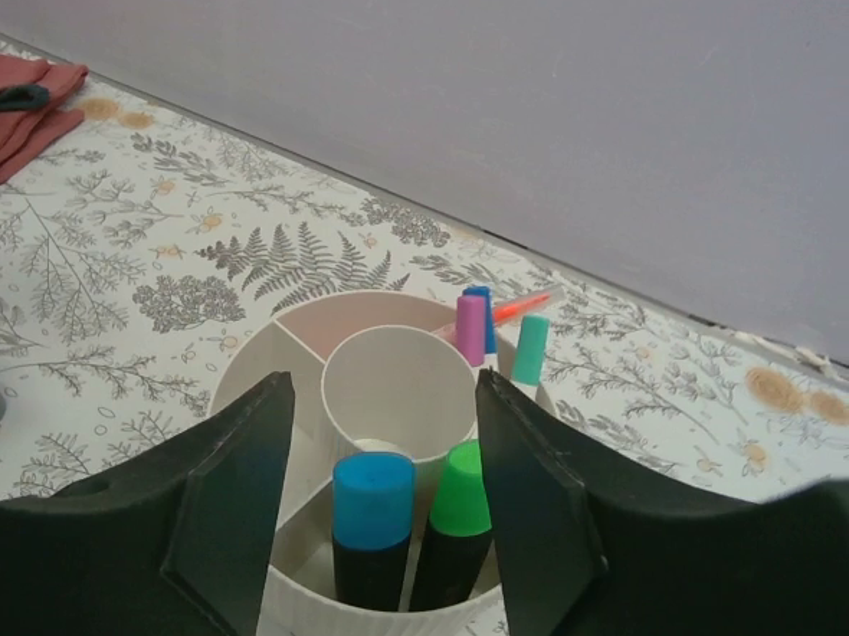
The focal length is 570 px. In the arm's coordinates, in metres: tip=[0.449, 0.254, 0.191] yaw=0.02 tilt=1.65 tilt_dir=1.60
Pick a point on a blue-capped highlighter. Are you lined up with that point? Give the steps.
Blue-capped highlighter: at (374, 482)
Spot straight below the gripper: (367, 465)
Error right in the image ≈ 0.003 m
Error up in the image ≈ -0.007 m
Image right, in the arm's axes = (cos(yaw), sin(yaw)) = (cos(0.02), sin(0.02)) = (1.000, 0.020)
Image up, in the arm's axes = (-sin(yaw), cos(yaw)) = (-0.020, 1.000)
Move = error right × image right + error up × image up = 0.003 × (1.000, 0.020) + (-0.007) × (-0.020, 1.000) = (0.003, -0.007) m
New position = tip + move = (0.449, 0.254) + (0.003, -0.007) = (0.452, 0.247) m
Length of the move = √(0.003² + (-0.007)²) = 0.008 m
Lined up (within 0.02 m)? 0.008 < 0.02, so yes
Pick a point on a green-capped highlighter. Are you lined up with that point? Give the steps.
Green-capped highlighter: at (456, 535)
Spot straight below the gripper: (367, 465)
Error right in the image ≈ 0.034 m
Error up in the image ≈ -0.011 m
Image right, in the arm's axes = (cos(yaw), sin(yaw)) = (cos(0.02), sin(0.02)) = (1.000, 0.020)
Image up, in the arm's axes = (-sin(yaw), cos(yaw)) = (-0.020, 1.000)
Move = error right × image right + error up × image up = 0.034 × (1.000, 0.020) + (-0.011) × (-0.020, 1.000) = (0.034, -0.010) m
New position = tip + move = (0.449, 0.254) + (0.034, -0.010) = (0.483, 0.244) m
Length of the move = √(0.034² + (-0.010)²) = 0.035 m
Lined up (within 0.02 m)? 0.035 ≥ 0.02, so no
